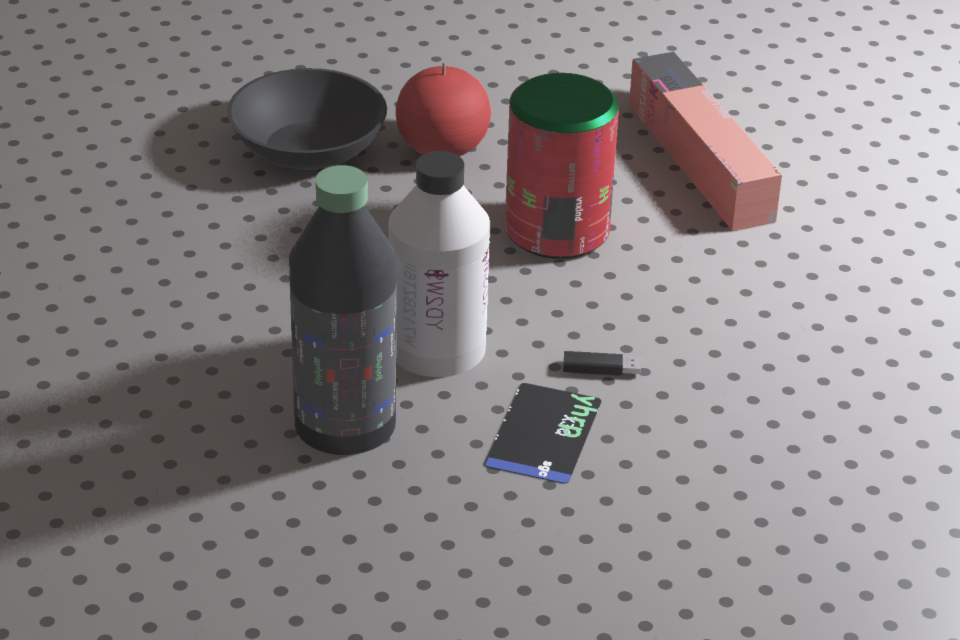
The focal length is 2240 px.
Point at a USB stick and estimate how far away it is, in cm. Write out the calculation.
Position in the image: (600, 363)
Endpoints: (563, 361), (640, 365)
Apparent size = √((640 − 563)² + (365 − 361)²) = 77 px
Real size ≈ 5.0 cm
Depth = focal length × real size / apparent size = 2240 × 5.0 / 77 = 145.5 cm
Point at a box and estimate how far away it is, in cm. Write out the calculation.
Position in the image: (705, 141)
Endpoints: (676, 162), (731, 117)
Apparent size = √((731 − 676)² + (162 − 117)²) = 71 px
Real size ≈ 5.3 cm
Depth = focal length × real size / apparent size = 2240 × 5.3 / 71 = 167.2 cm
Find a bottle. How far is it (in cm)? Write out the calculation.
Position in the image: (343, 321)
Endpoints: (291, 310), (395, 310)
Apparent size = 395 − 291 = 104 px
Real size ≈ 6.2 cm
Depth = focal length × real size / apparent size = 2240 × 6.2 / 104 = 133.5 cm
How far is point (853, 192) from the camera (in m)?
1.627
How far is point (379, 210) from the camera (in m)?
1.594
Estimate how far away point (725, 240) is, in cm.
157.5
